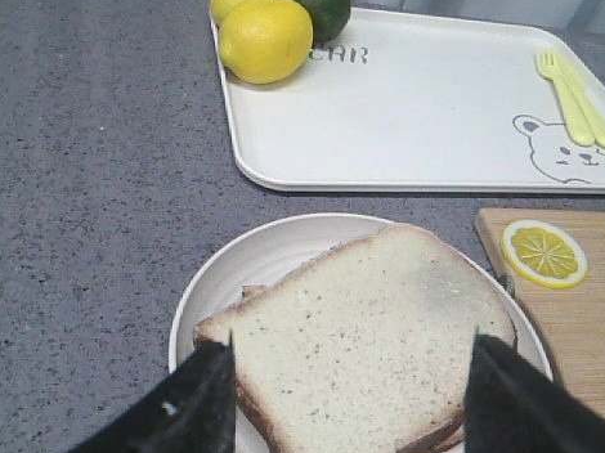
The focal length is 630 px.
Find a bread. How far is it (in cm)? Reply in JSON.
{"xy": [352, 350], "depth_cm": 29.7}
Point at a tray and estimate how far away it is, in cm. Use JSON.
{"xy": [415, 102], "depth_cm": 55.8}
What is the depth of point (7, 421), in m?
0.285
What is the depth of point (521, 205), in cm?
48.8
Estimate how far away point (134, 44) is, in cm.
52.4
